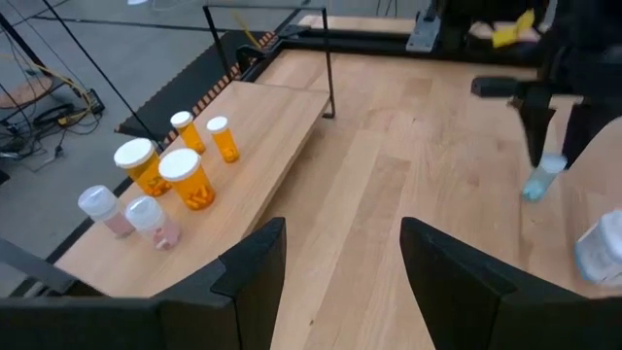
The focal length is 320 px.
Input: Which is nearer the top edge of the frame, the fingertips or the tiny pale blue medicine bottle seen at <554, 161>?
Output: The tiny pale blue medicine bottle seen at <554, 161>
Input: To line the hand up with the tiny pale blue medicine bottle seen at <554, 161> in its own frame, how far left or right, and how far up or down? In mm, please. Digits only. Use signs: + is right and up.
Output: [252, -44]
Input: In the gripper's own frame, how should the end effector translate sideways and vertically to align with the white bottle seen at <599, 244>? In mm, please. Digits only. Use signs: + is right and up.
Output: [261, -105]
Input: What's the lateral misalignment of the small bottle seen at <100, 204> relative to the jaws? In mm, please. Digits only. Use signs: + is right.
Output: -242
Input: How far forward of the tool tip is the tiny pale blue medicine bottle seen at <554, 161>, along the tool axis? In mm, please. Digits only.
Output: 230
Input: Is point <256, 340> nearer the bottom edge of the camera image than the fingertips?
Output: Yes
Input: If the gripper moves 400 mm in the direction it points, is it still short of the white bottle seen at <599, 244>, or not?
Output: No
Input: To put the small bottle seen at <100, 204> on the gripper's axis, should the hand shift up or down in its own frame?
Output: down
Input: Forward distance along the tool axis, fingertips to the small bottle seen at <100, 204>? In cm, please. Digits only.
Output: 21.1
